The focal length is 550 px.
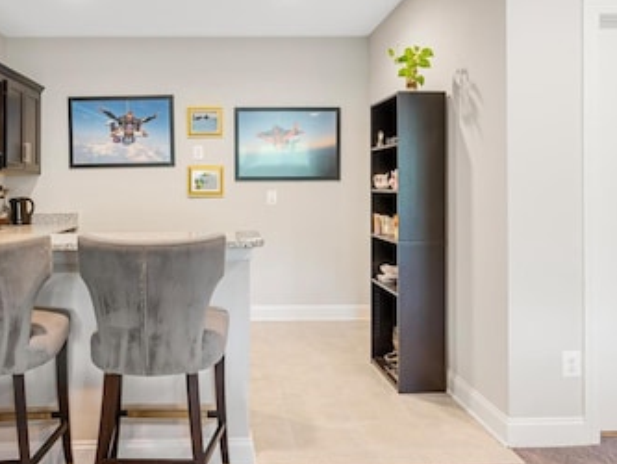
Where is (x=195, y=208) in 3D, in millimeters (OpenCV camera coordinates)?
(-1021, -214, 4798)

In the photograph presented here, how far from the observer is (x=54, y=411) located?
231 centimetres

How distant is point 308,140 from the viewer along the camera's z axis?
4866 millimetres

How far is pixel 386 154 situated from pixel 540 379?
1.66 meters

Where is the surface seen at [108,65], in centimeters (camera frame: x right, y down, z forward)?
(-178, -147, 457)

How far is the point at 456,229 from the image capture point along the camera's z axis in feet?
10.6

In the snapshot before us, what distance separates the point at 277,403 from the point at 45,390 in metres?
1.30

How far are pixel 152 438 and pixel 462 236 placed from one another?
190 cm

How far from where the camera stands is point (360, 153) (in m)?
4.96

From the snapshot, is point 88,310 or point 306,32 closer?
point 88,310

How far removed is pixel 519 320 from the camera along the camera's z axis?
8.85 ft

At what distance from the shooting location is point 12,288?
67.5 inches

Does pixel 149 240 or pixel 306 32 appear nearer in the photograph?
pixel 149 240

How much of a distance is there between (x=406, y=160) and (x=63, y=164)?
3.07 meters

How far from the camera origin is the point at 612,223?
2.77 m

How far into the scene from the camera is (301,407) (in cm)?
312

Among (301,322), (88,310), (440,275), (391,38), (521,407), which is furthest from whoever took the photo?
(301,322)

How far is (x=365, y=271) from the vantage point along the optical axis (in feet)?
16.6

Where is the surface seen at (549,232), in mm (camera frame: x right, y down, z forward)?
(1090, -9, 2677)

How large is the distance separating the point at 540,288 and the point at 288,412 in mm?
1412

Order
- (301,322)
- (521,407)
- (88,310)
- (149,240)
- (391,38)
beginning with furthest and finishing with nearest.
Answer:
(301,322), (391,38), (521,407), (88,310), (149,240)

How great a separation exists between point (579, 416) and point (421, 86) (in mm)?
1971

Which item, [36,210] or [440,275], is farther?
[36,210]
